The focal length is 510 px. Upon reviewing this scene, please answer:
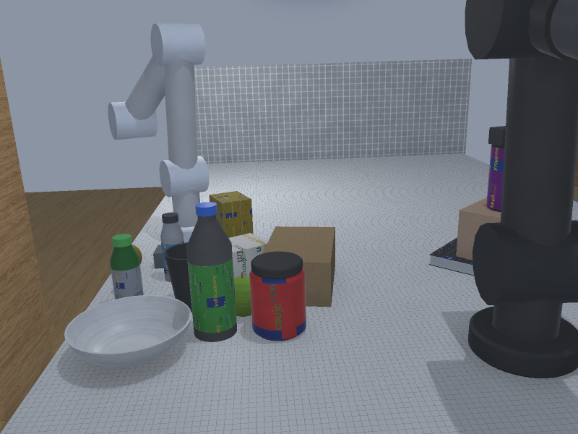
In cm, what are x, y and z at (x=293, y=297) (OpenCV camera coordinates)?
(0.7, 11.5, 73.5)

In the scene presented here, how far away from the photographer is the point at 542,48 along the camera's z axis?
0.493 m

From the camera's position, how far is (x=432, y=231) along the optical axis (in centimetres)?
121.7

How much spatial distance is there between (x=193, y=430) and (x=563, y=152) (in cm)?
53.3

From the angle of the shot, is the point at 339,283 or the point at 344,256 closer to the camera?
the point at 339,283

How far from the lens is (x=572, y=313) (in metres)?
0.808

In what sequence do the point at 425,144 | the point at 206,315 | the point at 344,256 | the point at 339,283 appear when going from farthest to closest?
the point at 425,144 → the point at 344,256 → the point at 339,283 → the point at 206,315

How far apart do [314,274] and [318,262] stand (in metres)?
0.022

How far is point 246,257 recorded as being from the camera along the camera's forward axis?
37.89 inches

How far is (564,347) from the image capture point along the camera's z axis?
2.132 feet

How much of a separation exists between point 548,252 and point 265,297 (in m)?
0.371

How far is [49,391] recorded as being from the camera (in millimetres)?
651

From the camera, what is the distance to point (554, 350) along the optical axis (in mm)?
644

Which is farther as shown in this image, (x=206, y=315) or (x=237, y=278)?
(x=237, y=278)

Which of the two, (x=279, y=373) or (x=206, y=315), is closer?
(x=279, y=373)

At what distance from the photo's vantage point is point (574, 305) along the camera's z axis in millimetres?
833

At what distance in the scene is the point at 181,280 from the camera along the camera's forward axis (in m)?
0.828

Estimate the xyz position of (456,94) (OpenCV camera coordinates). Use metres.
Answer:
(0.698, -0.509, 2.133)

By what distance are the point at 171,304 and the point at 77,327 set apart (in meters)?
0.136

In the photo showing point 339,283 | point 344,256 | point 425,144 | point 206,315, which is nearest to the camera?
point 206,315

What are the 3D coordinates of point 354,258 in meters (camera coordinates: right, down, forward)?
(0.135, 0.086, 1.061)

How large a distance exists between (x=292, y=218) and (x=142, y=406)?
79.2 centimetres

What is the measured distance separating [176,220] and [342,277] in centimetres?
32.7
